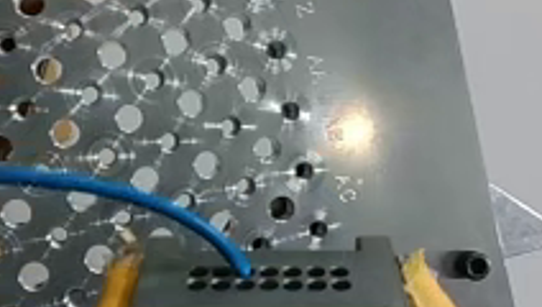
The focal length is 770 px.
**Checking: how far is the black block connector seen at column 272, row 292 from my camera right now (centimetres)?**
The camera is separated from the black block connector seen at column 272, row 292 by 10.9cm.

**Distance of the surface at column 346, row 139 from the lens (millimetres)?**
The distance between the lens and the surface at column 346, row 139 is 253mm.

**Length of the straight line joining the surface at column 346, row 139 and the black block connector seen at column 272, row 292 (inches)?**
The actual distance between the surface at column 346, row 139 and the black block connector seen at column 272, row 292 is close to 5.8in.

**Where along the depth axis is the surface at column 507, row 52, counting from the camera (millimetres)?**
The surface at column 507, row 52 sits 276mm from the camera.

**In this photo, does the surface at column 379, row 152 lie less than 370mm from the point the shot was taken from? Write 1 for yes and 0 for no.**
1

